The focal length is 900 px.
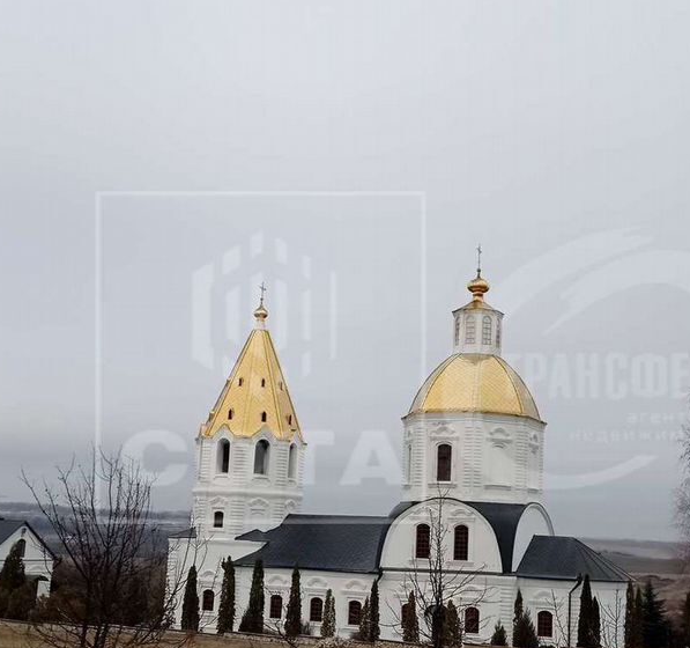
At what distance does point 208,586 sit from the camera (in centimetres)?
3875

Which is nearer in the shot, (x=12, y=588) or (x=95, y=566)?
(x=95, y=566)

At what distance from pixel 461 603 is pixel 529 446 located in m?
7.17

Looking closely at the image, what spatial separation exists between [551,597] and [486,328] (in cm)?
1117

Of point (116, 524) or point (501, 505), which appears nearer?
point (116, 524)

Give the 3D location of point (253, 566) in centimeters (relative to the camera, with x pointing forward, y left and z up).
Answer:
(3737, 367, -991)

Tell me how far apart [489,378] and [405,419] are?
396 centimetres

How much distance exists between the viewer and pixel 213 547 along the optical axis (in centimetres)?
3975

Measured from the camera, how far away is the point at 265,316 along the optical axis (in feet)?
138

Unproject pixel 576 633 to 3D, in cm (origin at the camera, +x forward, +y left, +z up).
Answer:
(3097, -807, -1083)

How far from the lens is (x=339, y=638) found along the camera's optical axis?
110 ft

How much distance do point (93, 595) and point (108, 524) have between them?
1027 mm

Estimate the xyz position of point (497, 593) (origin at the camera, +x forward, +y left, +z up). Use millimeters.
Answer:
(32567, -5564, -9821)

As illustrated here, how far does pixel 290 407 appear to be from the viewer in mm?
42661

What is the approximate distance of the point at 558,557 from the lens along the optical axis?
33037 mm

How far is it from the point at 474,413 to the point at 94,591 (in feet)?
76.4

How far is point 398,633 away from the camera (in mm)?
34055

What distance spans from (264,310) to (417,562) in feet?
46.3

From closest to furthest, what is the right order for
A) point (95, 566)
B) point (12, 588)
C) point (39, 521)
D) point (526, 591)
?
point (95, 566), point (526, 591), point (12, 588), point (39, 521)

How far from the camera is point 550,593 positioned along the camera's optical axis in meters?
32.2

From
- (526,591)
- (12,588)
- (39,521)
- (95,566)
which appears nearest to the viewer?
(95,566)

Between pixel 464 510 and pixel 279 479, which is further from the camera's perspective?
pixel 279 479

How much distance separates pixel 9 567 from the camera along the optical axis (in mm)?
41371
